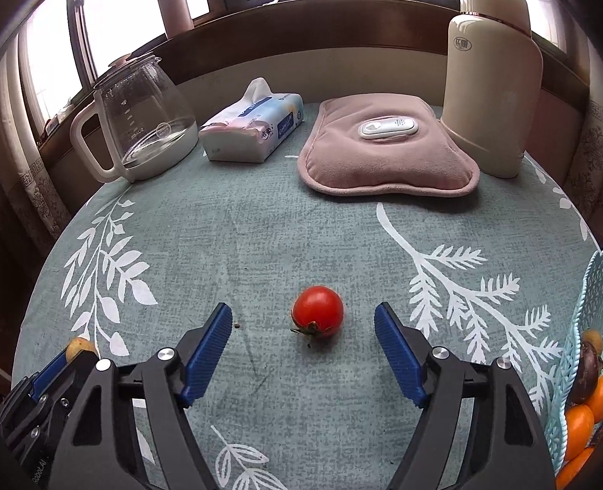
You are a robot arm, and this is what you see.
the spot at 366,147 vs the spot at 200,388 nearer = The spot at 200,388
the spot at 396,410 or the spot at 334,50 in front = The spot at 396,410
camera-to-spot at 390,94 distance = 259 millimeters
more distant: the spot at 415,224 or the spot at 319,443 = The spot at 415,224
